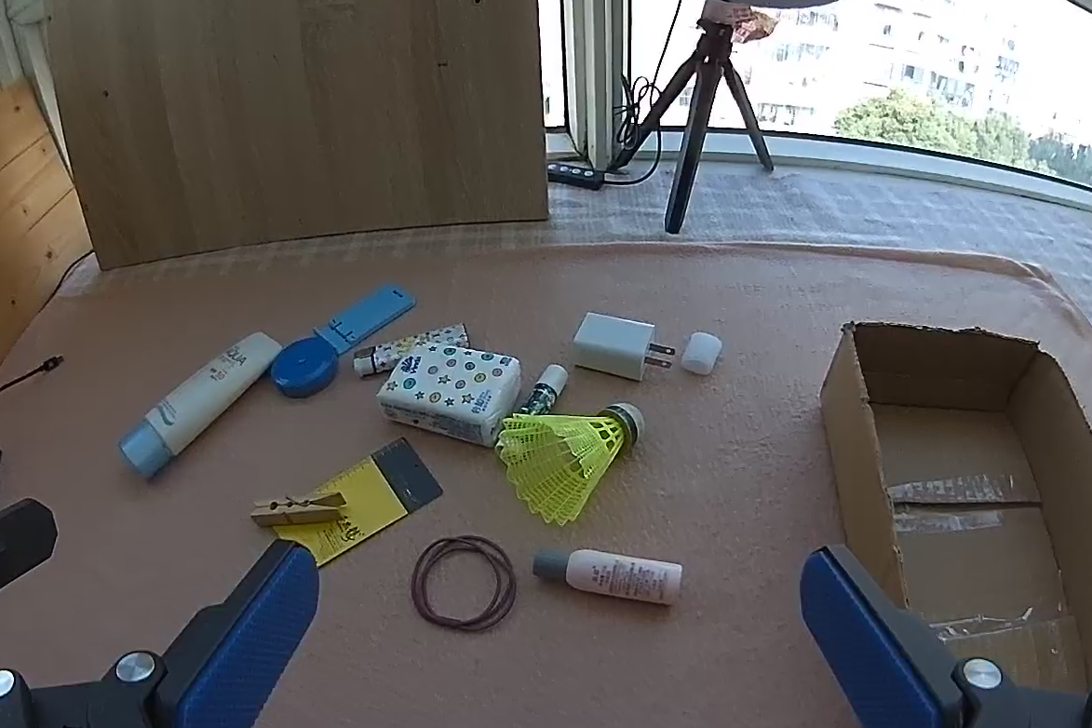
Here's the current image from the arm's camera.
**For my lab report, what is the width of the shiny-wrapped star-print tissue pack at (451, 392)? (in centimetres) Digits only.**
5.6

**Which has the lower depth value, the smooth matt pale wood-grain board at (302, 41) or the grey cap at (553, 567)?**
grey cap

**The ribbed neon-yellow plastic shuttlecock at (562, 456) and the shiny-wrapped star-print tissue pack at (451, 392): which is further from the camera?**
shiny-wrapped star-print tissue pack

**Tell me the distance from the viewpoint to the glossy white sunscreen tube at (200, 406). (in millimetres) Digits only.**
339

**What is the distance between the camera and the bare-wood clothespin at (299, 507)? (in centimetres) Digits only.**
29.8

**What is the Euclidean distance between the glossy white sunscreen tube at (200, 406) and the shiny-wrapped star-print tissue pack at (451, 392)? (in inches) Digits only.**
7.2

